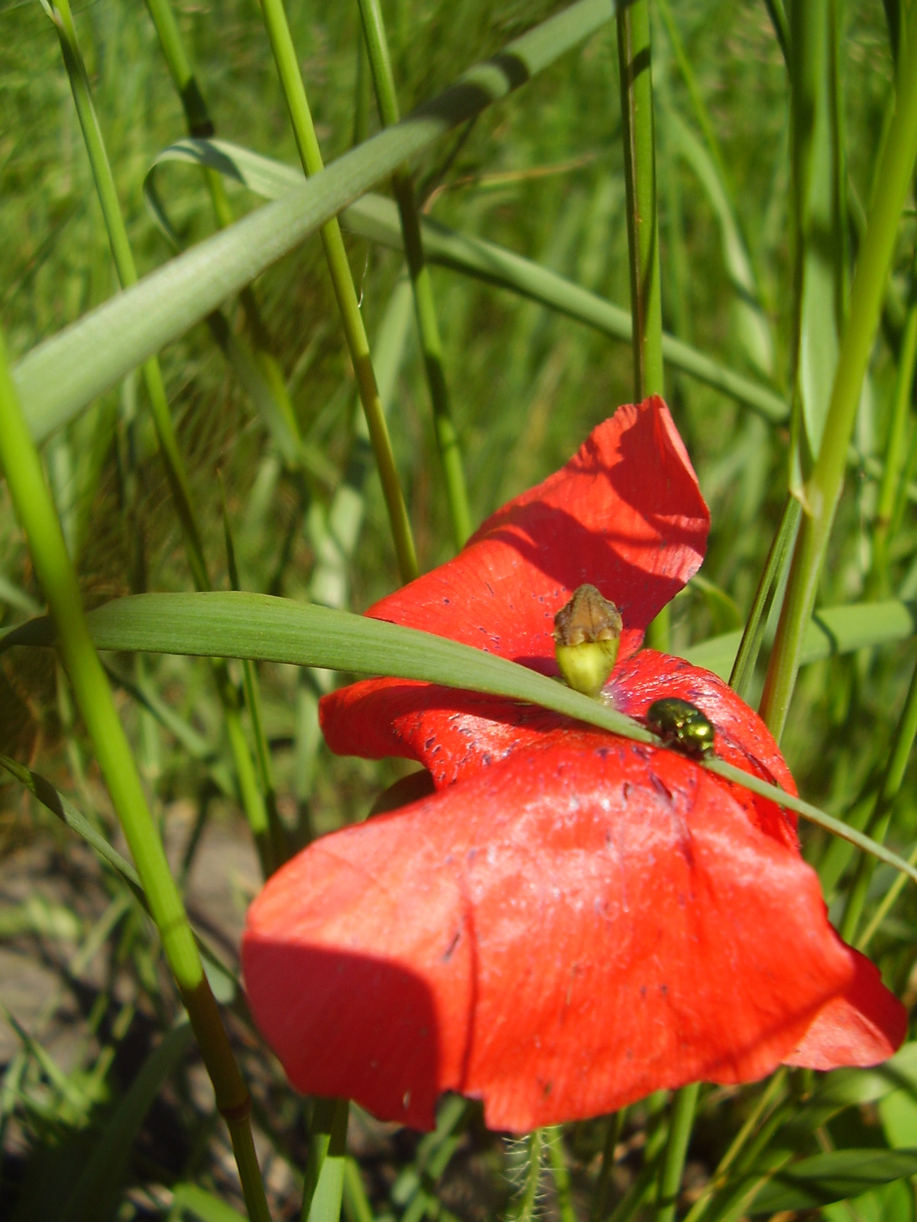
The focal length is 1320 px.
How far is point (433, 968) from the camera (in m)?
0.116
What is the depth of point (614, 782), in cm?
12.4
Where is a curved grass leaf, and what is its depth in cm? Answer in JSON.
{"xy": [462, 262], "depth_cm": 18.7}
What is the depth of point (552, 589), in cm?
15.5
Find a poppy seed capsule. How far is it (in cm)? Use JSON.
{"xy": [587, 639], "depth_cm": 13.2}
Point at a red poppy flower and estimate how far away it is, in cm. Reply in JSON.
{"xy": [555, 851], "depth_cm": 12.0}
